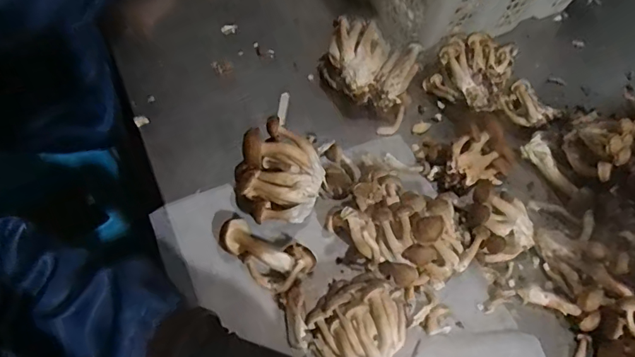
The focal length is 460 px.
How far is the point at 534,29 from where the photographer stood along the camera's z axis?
70.1 cm

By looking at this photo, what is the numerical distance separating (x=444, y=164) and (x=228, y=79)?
303 millimetres

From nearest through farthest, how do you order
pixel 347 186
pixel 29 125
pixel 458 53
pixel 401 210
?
pixel 401 210 → pixel 347 186 → pixel 458 53 → pixel 29 125

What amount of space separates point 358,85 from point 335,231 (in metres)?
0.178

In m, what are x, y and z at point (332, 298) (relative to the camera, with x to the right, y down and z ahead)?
(0.014, 0.110, 0.425)

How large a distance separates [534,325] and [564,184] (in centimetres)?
17.1

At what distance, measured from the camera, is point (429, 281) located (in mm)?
482

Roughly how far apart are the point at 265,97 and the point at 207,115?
0.260 feet

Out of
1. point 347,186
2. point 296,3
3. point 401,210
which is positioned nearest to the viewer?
point 401,210

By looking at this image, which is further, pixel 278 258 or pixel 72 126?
pixel 72 126

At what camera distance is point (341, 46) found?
1.839 feet

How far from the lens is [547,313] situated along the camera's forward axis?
1.564 ft

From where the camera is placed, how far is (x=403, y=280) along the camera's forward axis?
455mm

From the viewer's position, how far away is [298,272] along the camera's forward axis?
0.442 meters

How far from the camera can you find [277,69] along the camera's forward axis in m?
0.620

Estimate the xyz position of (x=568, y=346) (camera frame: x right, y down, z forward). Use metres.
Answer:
(0.250, 0.168, 0.462)

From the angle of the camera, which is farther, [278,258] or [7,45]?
[7,45]

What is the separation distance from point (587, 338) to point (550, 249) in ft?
0.299

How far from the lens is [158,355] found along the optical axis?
0.323 metres

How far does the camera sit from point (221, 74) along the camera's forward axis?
616 mm

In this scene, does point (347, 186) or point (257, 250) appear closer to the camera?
point (257, 250)

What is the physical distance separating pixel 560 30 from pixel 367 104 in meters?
0.371

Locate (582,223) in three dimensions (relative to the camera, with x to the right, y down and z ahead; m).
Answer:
(0.295, 0.050, 0.514)
